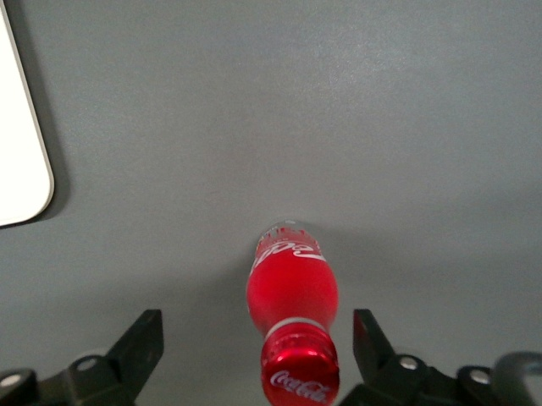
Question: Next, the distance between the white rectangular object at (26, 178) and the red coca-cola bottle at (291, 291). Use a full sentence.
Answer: Between the white rectangular object at (26, 178) and the red coca-cola bottle at (291, 291), the distance is 0.253 m.

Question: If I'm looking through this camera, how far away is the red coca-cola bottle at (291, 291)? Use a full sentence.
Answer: The z-distance from the camera to the red coca-cola bottle at (291, 291) is 0.165 m.

